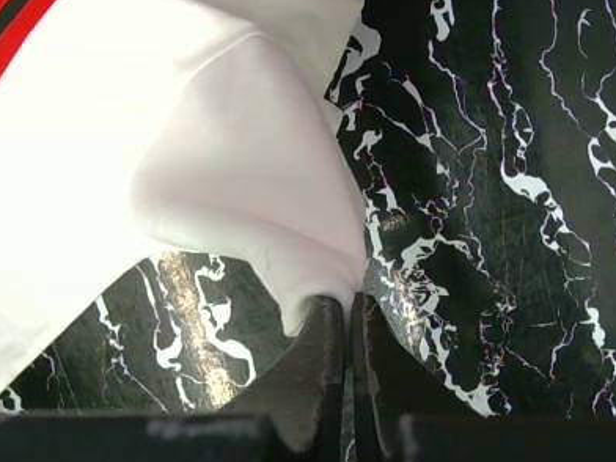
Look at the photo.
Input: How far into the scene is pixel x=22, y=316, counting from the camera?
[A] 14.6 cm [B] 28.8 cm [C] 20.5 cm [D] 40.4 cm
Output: D
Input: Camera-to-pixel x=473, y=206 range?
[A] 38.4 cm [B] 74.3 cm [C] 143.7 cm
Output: A
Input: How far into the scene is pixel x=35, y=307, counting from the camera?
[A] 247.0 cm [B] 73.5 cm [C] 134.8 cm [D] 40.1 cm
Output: D
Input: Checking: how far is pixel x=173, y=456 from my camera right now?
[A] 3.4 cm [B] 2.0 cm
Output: A
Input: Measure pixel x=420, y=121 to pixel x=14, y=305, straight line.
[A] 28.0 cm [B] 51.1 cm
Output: A
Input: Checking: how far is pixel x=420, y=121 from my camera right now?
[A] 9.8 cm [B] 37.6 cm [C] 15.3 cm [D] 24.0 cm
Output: B
